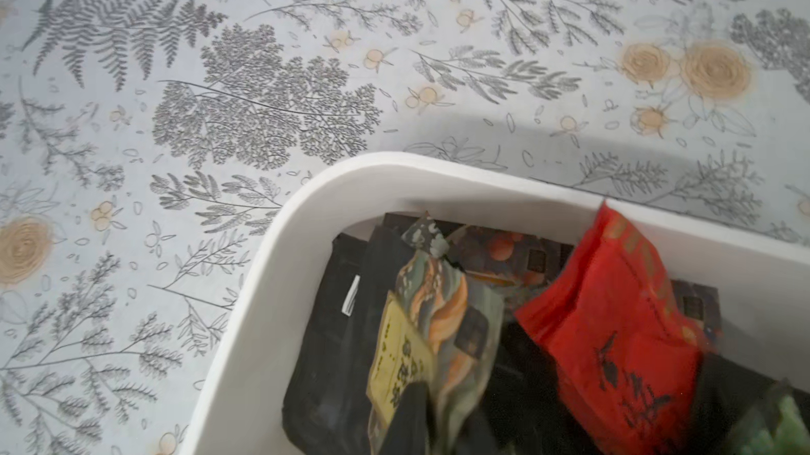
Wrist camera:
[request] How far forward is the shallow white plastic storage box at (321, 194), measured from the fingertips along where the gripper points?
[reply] 64 mm
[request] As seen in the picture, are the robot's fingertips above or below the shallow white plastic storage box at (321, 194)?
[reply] below
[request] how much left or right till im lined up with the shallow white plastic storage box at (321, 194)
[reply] left: 48 mm
